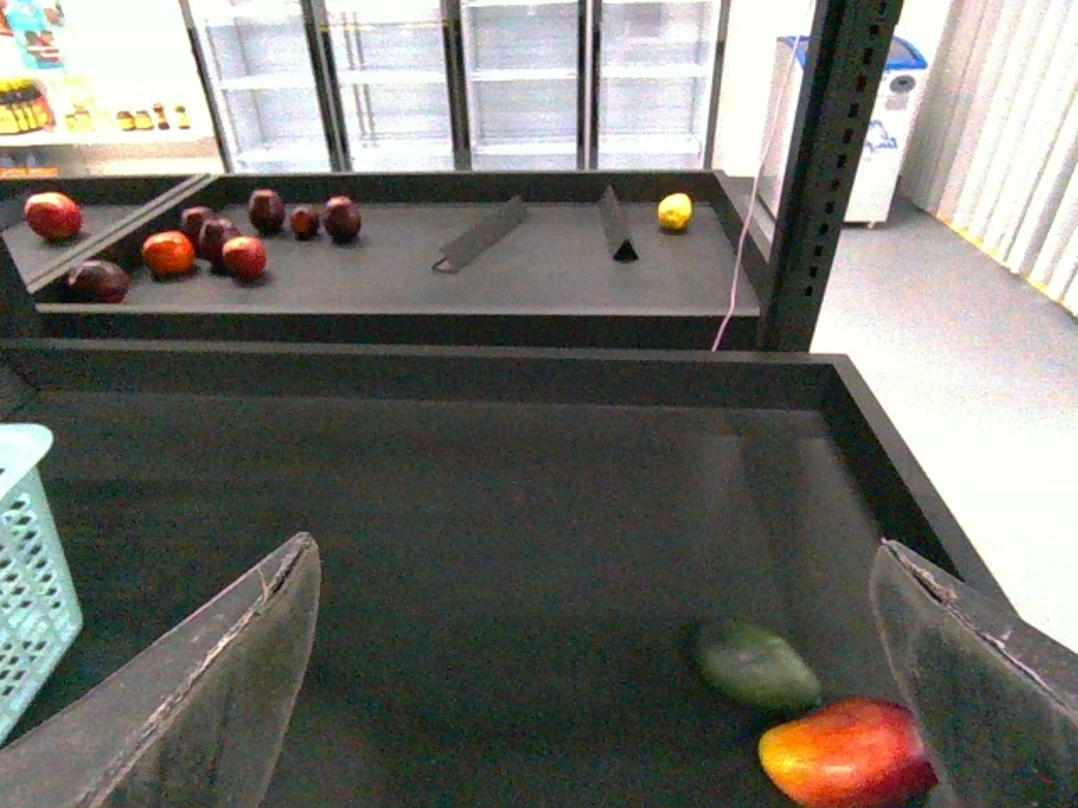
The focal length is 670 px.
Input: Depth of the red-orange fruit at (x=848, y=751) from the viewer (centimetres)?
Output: roughly 42.9 cm
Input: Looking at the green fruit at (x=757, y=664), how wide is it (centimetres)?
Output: roughly 5.6 cm
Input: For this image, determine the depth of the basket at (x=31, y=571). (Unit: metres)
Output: roughly 0.502 m
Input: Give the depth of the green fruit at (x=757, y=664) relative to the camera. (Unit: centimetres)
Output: roughly 48.8 cm
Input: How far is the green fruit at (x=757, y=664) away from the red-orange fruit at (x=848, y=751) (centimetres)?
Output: roughly 7.9 cm
